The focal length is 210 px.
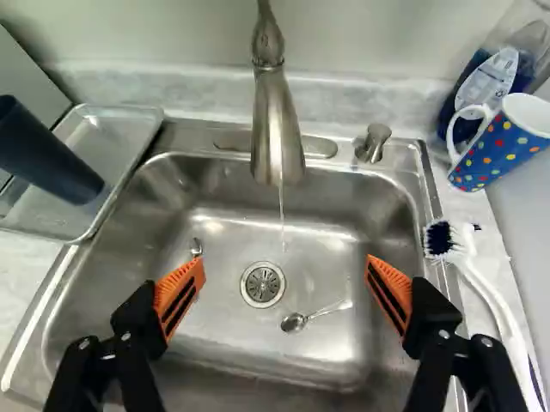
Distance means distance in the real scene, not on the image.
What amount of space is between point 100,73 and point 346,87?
52.3 cm

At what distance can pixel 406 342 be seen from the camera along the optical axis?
0.395 ft

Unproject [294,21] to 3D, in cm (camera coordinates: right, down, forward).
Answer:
(1.8, -31.7, 33.2)

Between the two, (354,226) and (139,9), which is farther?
(354,226)

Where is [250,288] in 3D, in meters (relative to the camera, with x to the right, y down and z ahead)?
(-0.081, 0.186, 0.509)

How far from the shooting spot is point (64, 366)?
8.8 centimetres

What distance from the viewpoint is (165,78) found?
0.423 m

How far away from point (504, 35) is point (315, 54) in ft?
0.955

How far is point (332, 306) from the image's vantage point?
0.479 meters

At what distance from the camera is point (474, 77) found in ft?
1.005

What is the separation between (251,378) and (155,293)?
1.277 feet

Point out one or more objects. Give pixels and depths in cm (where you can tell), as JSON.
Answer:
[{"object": "dark blue cup", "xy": [47, 154]}, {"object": "white brush", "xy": [489, 300], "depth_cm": 27.1}, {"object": "sink basin", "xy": [232, 344], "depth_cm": 45.1}, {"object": "dotted blue mug", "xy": [507, 142], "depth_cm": 27.0}, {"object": "faucet", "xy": [278, 129], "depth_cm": 17.7}, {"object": "metal tray", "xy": [129, 138], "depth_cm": 44.7}]

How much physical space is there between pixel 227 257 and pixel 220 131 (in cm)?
30.9

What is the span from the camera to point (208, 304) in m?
0.493

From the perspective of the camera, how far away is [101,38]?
0.388 m

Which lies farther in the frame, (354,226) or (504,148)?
(354,226)

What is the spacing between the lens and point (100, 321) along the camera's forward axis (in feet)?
1.197

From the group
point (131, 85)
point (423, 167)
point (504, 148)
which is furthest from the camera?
point (131, 85)
